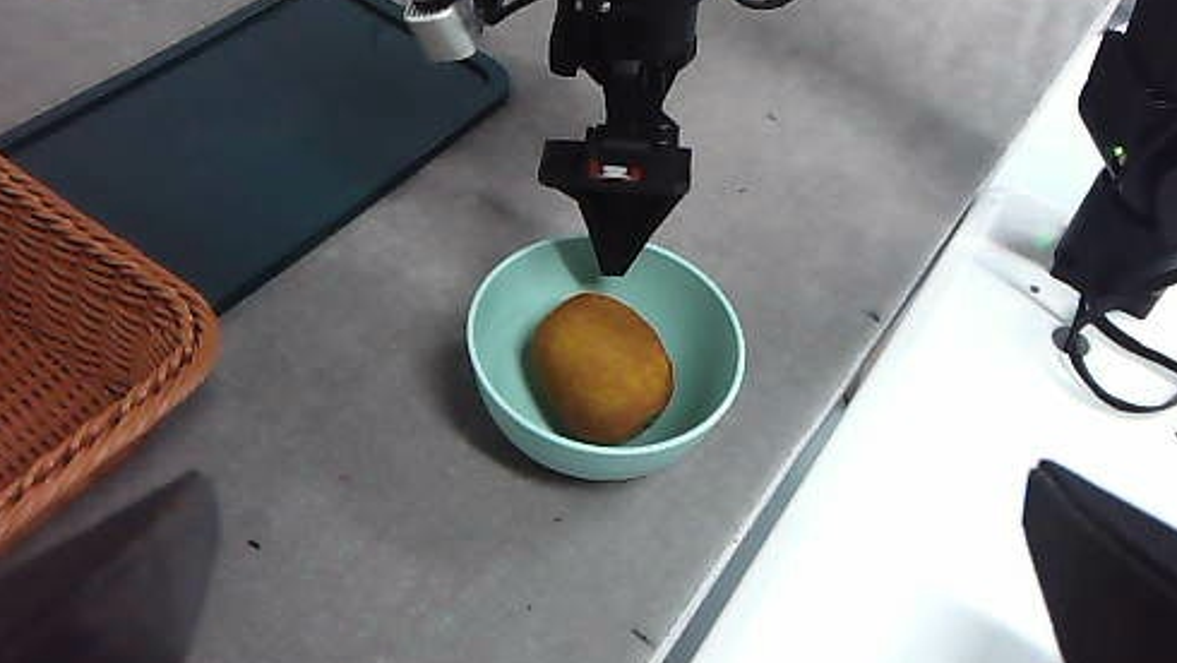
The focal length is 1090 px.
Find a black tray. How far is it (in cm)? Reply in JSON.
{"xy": [236, 147], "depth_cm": 58.0}
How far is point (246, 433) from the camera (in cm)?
46.6
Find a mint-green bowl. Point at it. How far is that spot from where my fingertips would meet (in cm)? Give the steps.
Where the fingertips would meet: pixel (634, 496), depth ≈ 12.3 cm
Mint-green bowl: pixel (695, 323), depth ≈ 49.8 cm
Ahead = object depth - fingertip depth = 49.8 - 12.3 = 37.5 cm
Right of the fingertips ≈ 3.1 cm
Down from the fingertips ≈ 1.1 cm
Straight-line distance = √(ahead² + right² + down²) = √(37.5² + 3.1² + 1.1²) = 37.6 cm
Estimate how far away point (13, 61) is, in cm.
60.5
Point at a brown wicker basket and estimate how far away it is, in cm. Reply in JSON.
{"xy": [44, 342], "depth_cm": 47.0}
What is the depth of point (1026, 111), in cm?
71.1
